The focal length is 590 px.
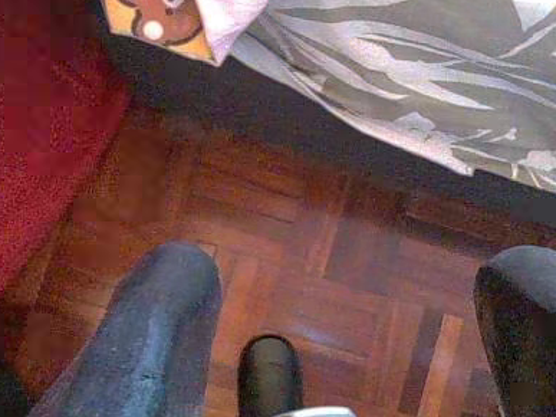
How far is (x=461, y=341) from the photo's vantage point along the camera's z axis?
26.36 inches

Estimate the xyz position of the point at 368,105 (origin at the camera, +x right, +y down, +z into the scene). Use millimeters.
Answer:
(69, -78, 450)

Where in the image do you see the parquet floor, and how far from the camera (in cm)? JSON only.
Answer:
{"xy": [332, 207], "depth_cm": 68.8}

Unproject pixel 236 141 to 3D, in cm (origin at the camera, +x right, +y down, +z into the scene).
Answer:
(-4.9, -7.8, 69.5)

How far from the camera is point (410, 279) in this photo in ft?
2.23

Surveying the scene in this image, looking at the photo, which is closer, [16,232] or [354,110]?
[354,110]

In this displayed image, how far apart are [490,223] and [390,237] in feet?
0.41

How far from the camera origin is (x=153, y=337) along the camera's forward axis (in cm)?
6.9

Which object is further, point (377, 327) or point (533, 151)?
point (377, 327)

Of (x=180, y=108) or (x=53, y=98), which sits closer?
(x=53, y=98)

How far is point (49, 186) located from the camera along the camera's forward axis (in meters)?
0.61

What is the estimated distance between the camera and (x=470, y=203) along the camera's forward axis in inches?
26.71

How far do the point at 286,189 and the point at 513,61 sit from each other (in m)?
0.37

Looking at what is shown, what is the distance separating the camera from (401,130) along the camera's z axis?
1.553 ft

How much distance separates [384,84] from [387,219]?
0.29 m

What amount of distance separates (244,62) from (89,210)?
0.32 metres

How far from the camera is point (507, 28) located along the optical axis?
32.8 cm

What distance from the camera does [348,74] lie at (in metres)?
0.42
